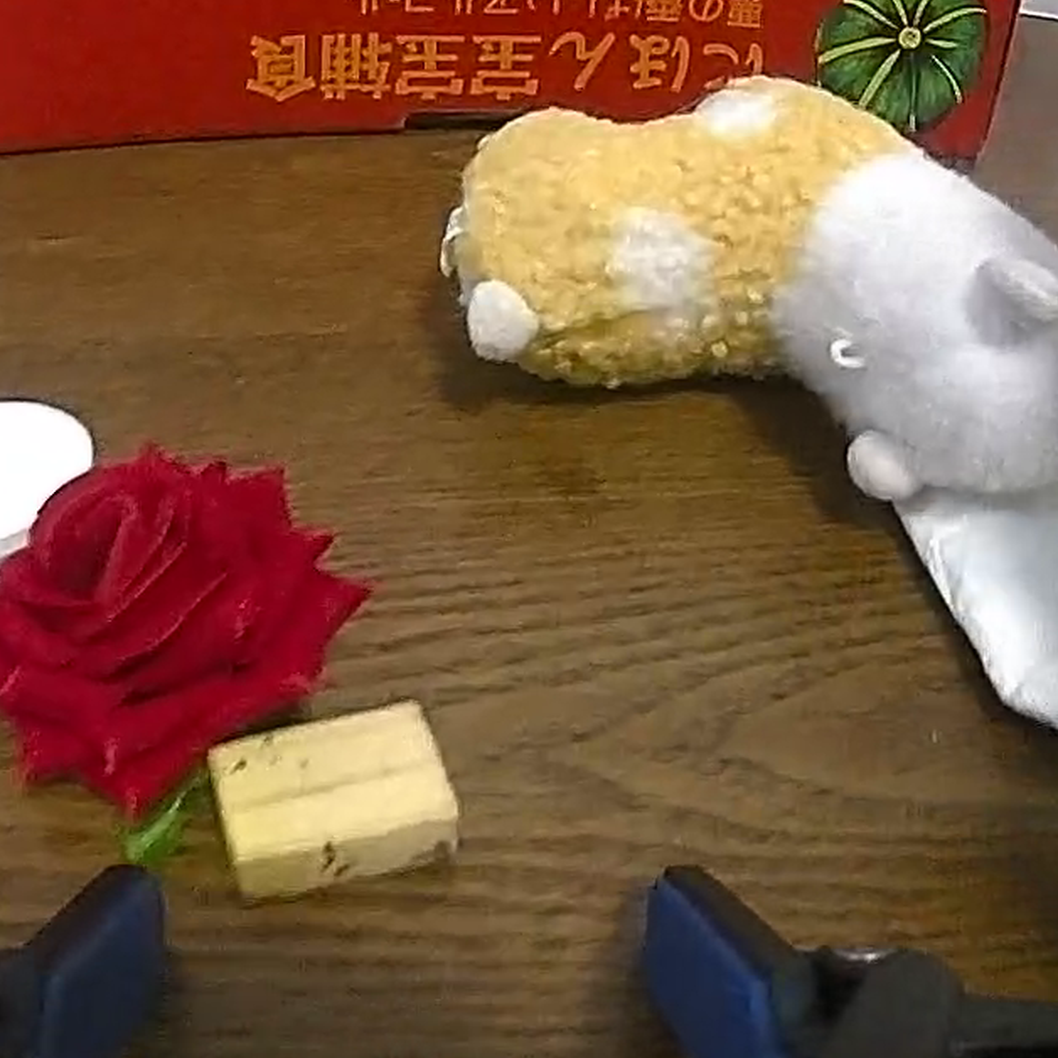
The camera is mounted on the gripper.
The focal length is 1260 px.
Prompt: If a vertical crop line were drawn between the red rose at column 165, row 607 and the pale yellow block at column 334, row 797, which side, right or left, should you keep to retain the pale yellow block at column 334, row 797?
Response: Right

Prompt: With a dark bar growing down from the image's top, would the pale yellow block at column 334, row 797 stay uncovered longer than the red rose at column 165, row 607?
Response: Yes

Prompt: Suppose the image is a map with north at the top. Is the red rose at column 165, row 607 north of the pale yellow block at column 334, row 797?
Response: Yes

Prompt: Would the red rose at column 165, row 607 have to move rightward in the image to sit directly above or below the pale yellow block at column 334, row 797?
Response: Yes

